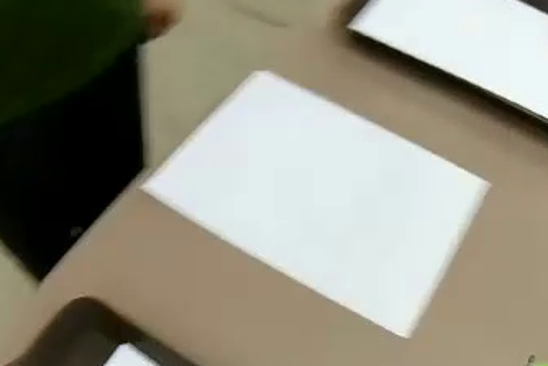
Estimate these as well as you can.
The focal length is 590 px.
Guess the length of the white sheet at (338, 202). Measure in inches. 11.7
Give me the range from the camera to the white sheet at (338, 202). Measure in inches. 23.5
